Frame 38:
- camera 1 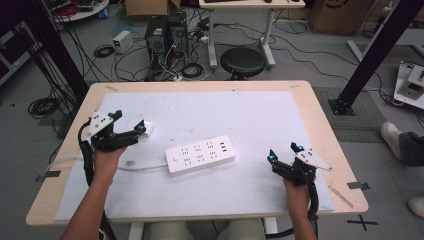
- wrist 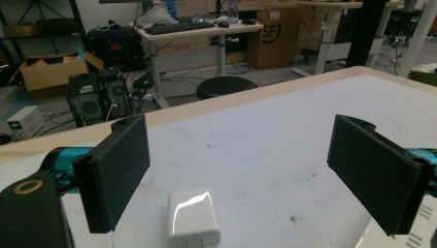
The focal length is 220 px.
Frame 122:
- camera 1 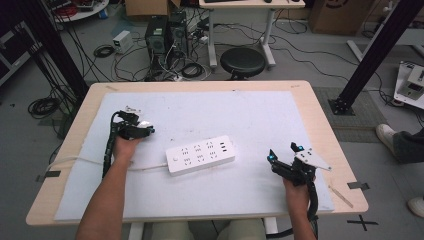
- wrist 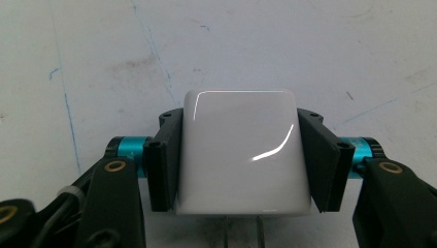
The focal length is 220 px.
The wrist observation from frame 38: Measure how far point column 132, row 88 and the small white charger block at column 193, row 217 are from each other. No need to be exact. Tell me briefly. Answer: 2.1m or so.
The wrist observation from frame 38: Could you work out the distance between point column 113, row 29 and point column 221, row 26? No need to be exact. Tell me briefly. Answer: Around 1.6m.
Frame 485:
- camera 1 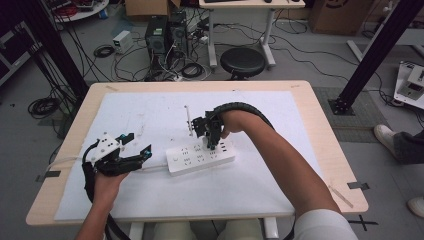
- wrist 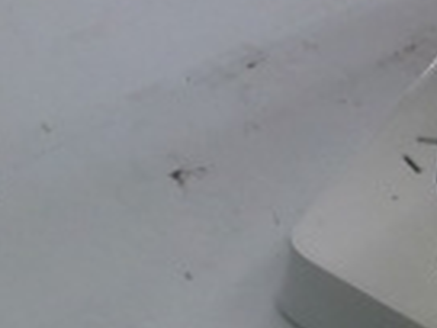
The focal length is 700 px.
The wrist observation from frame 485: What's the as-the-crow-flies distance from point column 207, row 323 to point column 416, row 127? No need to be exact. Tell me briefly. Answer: approx 0.1m
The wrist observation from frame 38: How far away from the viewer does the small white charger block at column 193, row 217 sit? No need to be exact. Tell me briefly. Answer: Roughly 0.2m from the viewpoint.
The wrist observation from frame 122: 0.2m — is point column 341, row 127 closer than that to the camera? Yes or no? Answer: Yes.
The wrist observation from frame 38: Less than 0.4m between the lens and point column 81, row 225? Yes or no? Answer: Yes.
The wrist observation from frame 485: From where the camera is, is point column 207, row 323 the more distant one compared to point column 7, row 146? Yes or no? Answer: No.
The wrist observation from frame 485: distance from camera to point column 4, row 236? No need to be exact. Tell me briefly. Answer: 0.2m.
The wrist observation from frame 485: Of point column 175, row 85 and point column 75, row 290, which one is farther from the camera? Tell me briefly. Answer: Point column 175, row 85, I'd say.
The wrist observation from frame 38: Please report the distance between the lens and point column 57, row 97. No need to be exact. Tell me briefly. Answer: It's 2.1m away.
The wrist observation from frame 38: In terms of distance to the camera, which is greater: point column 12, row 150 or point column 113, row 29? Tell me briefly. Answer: Point column 113, row 29 is more distant.
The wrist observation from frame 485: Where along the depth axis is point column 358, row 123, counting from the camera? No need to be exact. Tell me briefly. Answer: Roughly 0.3m from the viewpoint.
